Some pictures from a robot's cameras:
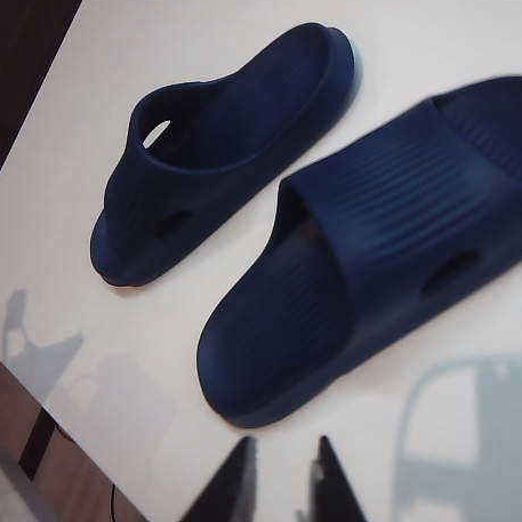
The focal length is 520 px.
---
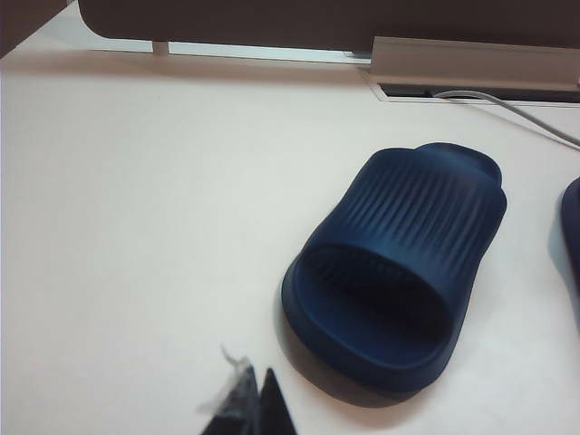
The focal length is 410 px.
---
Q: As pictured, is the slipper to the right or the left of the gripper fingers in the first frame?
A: Right
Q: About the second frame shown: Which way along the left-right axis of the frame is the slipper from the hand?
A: Right
